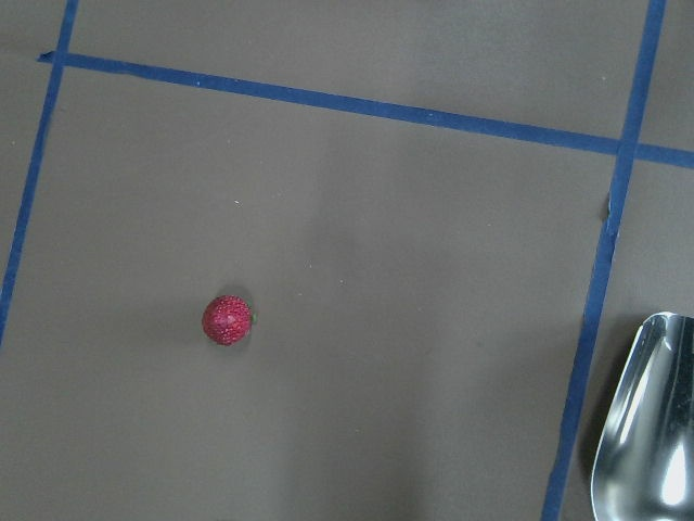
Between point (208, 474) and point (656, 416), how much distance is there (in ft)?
0.926

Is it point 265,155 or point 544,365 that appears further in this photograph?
point 265,155

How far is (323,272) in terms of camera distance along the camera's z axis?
0.333 meters

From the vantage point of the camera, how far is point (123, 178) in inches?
14.06

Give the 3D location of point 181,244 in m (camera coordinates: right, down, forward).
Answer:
(-0.116, -0.010, 0.349)

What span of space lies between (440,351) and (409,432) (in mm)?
56

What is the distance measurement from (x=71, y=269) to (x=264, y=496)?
20.9 cm

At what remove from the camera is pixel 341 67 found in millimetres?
336

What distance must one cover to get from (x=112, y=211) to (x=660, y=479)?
0.388 meters

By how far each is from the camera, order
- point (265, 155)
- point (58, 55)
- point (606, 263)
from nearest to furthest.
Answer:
1. point (606, 263)
2. point (265, 155)
3. point (58, 55)

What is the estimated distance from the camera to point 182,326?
13.64 inches

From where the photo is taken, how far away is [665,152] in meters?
0.304

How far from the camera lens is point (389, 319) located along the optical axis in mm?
325

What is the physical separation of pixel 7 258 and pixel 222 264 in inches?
6.57

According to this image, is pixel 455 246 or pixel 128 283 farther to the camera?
pixel 128 283

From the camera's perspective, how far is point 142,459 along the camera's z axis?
0.347 metres

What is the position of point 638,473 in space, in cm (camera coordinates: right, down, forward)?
(16.6, 12.3, 28.6)

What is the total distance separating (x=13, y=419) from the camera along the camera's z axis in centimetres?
36.2

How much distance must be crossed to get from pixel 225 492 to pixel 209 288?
0.138m

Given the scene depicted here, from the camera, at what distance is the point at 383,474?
322mm

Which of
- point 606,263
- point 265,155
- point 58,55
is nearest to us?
point 606,263

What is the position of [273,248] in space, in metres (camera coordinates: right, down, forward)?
(-0.050, -0.007, 0.339)

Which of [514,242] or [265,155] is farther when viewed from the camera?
[265,155]
